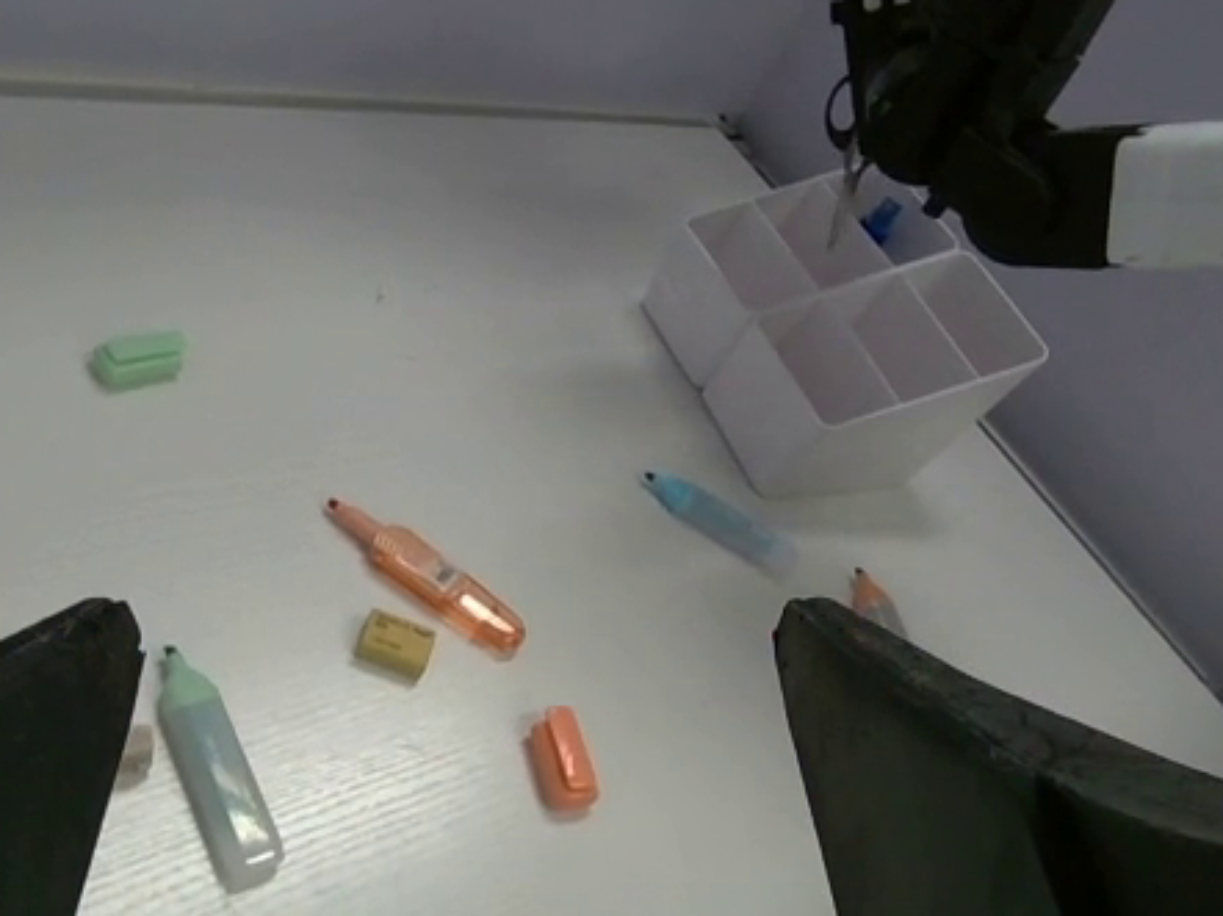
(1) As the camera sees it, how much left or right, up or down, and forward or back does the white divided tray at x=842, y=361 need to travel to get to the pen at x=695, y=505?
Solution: Left 9.7 cm, down 8.9 cm and back 3.4 cm
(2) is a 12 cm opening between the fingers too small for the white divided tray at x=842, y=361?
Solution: Yep
